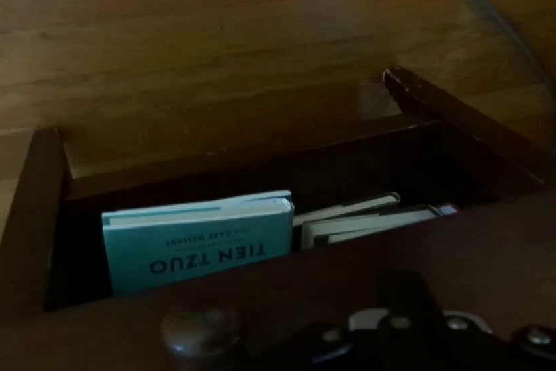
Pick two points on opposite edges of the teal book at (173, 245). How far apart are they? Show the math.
Actual size ≈ 15.6 cm
Edge pixels: (107, 254), (291, 230)
Size in the image = sqrt((291 - 107)^2 + (254 - 230)^2) = 186 px
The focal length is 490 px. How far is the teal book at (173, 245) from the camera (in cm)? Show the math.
Distance = focal length * actual size / size in the image = 490 * 15.6 / 186 = 41.1 cm
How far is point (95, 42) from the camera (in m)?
0.522
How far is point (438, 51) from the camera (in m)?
0.654
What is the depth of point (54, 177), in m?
0.450
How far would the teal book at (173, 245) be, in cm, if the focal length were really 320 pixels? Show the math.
Distance = focal length * actual size / size in the image = 320 * 15.6 / 186 = 26.8 cm
